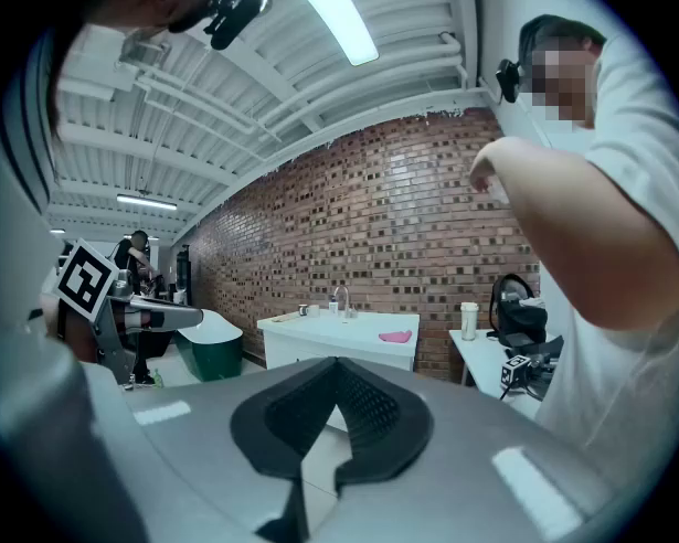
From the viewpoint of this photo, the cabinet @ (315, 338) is 79.8 centimetres away.
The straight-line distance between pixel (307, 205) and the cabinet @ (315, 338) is 118.0 centimetres.
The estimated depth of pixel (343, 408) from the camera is 9.3 centimetres.
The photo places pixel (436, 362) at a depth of 91.9 centimetres.
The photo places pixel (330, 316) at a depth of 124.3 centimetres.
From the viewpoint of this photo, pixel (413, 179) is 103.9 centimetres away.
